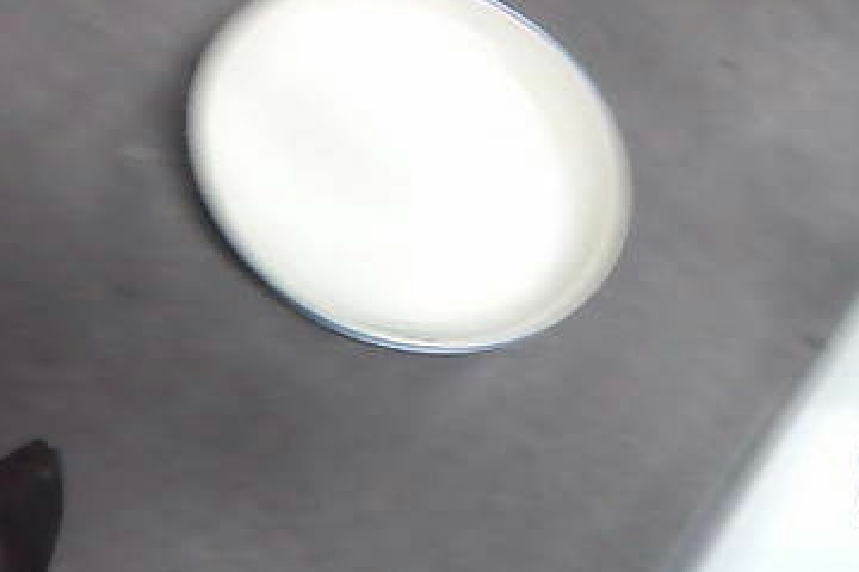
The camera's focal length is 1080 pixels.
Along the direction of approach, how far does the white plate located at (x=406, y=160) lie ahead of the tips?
~15.5 inches

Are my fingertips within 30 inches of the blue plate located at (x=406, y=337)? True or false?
true

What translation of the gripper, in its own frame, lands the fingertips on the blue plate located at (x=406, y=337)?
left 1.1 inches, down 6.0 inches, forward 12.8 inches

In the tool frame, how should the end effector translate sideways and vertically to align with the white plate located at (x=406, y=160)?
left 1.2 inches, down 3.6 inches

